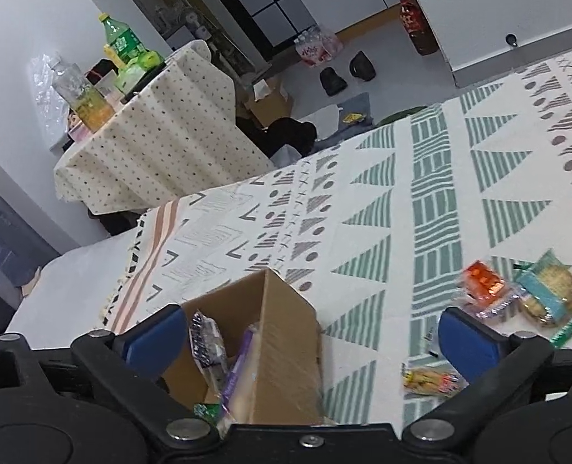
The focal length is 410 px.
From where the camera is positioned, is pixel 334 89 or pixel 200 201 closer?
pixel 200 201

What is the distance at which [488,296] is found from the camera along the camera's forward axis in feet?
0.98

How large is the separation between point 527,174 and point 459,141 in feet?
0.42

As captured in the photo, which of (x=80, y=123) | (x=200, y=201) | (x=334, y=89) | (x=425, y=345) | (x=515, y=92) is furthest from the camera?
(x=334, y=89)

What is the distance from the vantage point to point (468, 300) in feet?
1.07

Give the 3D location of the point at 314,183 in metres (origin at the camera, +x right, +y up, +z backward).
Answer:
(0.044, 0.076, -0.648)

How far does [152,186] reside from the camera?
99.3cm

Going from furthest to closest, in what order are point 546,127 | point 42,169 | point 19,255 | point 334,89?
1. point 19,255
2. point 334,89
3. point 42,169
4. point 546,127

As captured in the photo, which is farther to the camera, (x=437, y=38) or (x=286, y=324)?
(x=437, y=38)

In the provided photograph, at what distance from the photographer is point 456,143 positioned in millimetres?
492

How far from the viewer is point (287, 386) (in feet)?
1.01

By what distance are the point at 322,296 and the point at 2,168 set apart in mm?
1668

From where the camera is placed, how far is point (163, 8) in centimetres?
282.9

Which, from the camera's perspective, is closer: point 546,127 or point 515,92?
point 546,127

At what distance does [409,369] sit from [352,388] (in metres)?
0.05

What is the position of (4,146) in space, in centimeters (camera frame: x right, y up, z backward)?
(-124.4, 35.4, -148.9)

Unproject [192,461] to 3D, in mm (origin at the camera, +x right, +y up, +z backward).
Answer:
(-14, -33, -52)

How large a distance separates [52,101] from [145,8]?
1.54 m

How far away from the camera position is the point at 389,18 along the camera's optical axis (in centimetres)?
234.5

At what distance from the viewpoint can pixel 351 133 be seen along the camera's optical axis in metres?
1.64

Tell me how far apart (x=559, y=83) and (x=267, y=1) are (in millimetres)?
3063

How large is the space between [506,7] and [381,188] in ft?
3.74

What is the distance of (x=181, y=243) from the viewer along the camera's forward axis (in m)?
0.79
